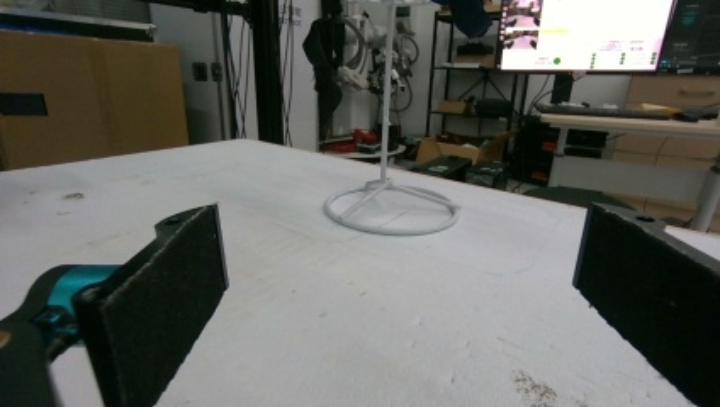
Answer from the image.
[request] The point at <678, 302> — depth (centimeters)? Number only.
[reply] 6.5
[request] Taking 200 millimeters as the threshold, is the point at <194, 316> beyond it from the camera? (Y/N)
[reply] N
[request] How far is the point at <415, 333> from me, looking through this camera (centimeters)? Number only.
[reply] 20.3
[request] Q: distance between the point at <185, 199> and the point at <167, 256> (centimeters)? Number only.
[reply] 36.3
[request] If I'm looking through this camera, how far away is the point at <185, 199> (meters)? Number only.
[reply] 0.398
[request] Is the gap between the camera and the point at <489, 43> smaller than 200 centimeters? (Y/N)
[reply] N
